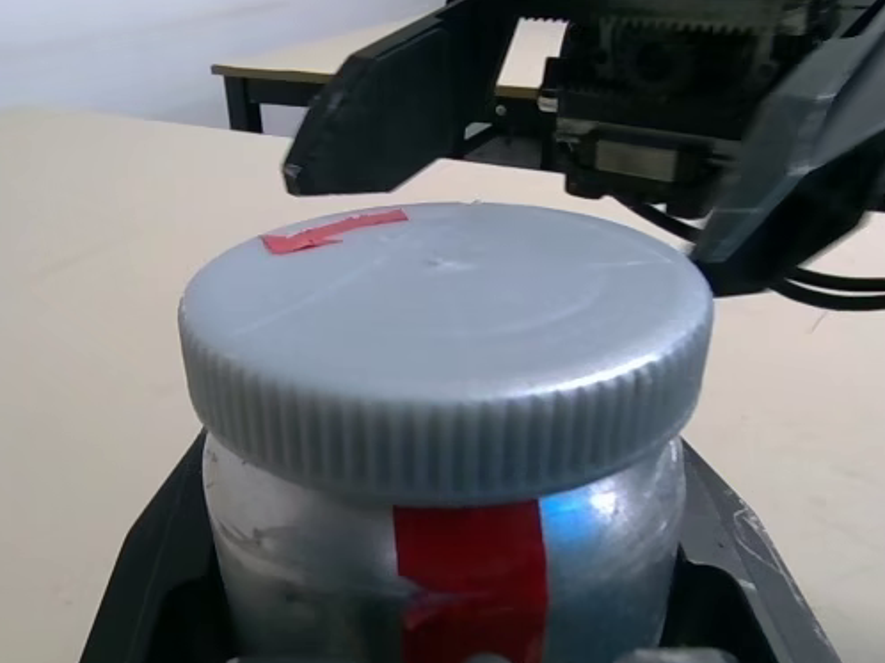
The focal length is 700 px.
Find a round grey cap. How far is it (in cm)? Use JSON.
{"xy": [452, 354], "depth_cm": 6.5}
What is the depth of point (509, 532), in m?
0.067
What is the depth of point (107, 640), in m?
0.072
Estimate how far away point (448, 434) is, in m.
0.061
